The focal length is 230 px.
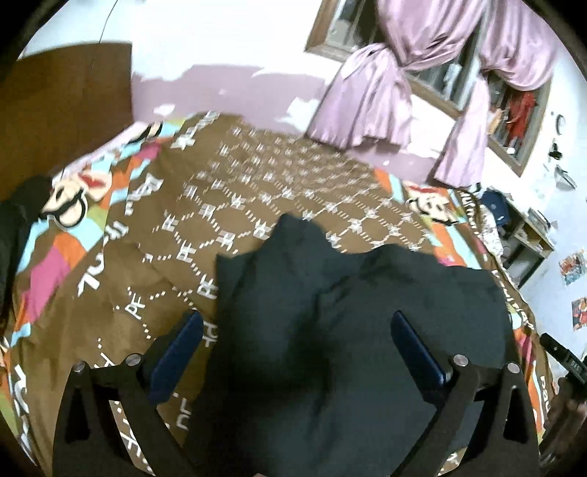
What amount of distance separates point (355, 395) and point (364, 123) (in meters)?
0.990

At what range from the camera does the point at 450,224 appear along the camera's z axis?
84.1 centimetres

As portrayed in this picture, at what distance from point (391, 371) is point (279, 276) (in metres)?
0.133

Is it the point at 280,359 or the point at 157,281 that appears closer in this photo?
the point at 280,359

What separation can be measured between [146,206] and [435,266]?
0.509 metres

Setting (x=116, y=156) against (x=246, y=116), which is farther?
(x=246, y=116)

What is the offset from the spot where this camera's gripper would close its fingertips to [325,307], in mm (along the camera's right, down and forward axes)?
(28, 19, 64)

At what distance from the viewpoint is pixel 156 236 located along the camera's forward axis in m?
0.309

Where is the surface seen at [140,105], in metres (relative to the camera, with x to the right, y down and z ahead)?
(-0.802, -0.740, 0.791)

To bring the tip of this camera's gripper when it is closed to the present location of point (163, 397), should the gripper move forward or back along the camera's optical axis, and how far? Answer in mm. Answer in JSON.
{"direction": "back", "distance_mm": 70}

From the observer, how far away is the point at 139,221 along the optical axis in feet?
1.091

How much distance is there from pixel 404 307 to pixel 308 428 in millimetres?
145

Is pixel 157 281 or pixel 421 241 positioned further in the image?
pixel 421 241

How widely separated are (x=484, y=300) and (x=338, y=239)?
30.7 centimetres

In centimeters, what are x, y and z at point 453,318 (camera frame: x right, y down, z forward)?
(19.1, 8.6, 21.2)

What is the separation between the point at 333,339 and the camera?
173mm

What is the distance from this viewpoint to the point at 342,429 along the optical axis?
4.93 inches

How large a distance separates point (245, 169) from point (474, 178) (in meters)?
1.320

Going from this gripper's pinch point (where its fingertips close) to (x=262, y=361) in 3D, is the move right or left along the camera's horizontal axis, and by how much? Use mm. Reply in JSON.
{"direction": "left", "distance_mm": 24}

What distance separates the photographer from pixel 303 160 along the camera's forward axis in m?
0.786

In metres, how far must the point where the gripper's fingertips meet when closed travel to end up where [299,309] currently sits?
0.060

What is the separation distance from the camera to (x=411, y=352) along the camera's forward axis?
83 millimetres

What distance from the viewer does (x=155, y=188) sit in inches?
17.05

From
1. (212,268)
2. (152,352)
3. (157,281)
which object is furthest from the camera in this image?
(212,268)

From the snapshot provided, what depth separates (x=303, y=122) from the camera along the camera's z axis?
94.4 centimetres

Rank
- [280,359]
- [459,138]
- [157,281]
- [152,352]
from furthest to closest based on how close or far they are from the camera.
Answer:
1. [459,138]
2. [157,281]
3. [280,359]
4. [152,352]

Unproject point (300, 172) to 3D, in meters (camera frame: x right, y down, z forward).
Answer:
(0.019, -0.242, 0.702)
